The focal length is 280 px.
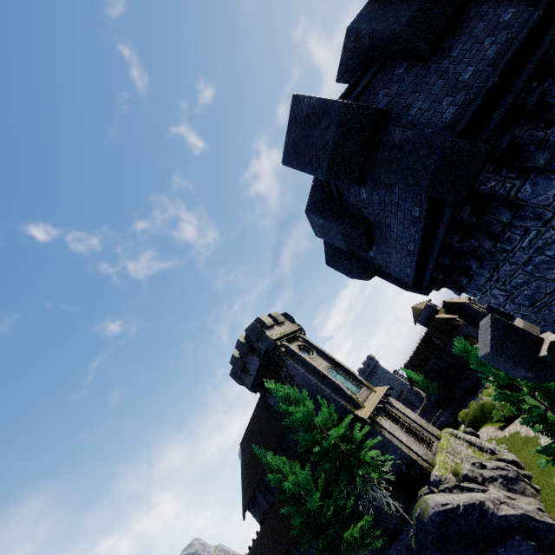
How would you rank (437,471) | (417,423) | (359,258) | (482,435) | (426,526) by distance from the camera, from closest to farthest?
(359,258)
(426,526)
(437,471)
(417,423)
(482,435)

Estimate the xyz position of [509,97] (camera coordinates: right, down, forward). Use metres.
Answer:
(3.78, -2.93, 4.52)

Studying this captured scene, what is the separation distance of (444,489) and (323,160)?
23.2 metres

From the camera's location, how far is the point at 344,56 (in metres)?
6.32

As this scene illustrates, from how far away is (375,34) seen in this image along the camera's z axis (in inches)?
217

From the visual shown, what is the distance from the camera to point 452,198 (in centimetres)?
471

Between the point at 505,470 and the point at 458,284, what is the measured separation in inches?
799

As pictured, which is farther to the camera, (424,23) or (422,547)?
(422,547)

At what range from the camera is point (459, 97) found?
188 inches

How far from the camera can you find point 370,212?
6.75 metres

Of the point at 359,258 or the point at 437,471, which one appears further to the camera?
the point at 437,471

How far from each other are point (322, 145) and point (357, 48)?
8.38ft

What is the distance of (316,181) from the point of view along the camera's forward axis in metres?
8.11

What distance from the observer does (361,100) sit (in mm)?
5566

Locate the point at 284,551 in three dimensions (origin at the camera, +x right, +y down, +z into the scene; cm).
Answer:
(61, 2556, 2584)

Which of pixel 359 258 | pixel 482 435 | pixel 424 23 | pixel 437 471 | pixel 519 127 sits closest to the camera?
pixel 519 127

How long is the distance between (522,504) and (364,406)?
1119 centimetres

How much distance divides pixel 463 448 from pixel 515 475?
4989 mm

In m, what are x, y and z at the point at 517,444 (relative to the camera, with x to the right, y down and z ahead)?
(21.08, 14.67, 24.39)

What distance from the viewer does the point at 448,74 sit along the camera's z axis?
505 centimetres

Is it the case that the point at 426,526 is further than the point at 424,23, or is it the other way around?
the point at 426,526

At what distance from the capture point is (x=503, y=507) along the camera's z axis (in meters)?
16.1

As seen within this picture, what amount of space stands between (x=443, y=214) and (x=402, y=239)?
155 cm
